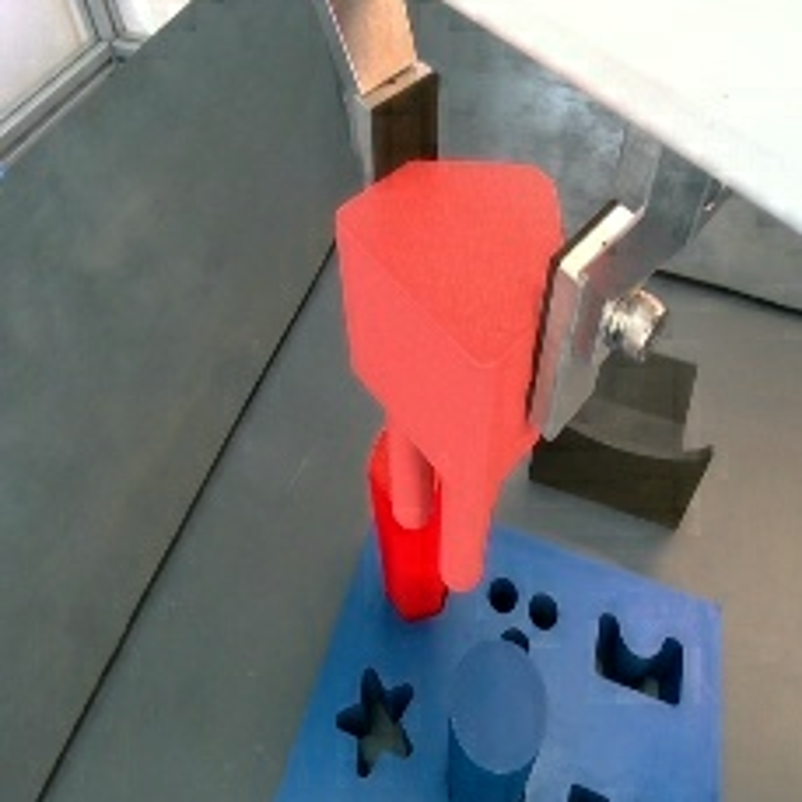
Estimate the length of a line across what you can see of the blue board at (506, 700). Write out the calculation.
Physical size ≈ 23.7 cm
Endpoints: (313, 700), (719, 700)
Size in pixels = 719 − 313 = 406 px
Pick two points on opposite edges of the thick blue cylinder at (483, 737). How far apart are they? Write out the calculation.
Physical size ≈ 3.6 cm
Endpoints: (450, 737), (541, 737)
Size in pixels = 541 − 450 = 91 px
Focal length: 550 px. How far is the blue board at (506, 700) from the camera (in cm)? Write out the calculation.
Depth = focal length × physical size ÷ size in pixels = 550 × 23.7 ÷ 406 = 32.1 cm
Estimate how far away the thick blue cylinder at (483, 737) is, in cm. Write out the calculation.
Depth = focal length × physical size ÷ size in pixels = 550 × 3.6 ÷ 91 = 21.8 cm
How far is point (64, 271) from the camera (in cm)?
39.4
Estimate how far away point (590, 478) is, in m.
0.426
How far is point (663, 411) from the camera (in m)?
0.470
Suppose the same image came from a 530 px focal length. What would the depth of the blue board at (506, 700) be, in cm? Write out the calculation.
Depth = focal length × physical size ÷ size in pixels = 530 × 23.7 ÷ 406 = 30.9 cm
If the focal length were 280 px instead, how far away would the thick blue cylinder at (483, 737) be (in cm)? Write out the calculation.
Depth = focal length × physical size ÷ size in pixels = 280 × 3.6 ÷ 91 = 11.1 cm
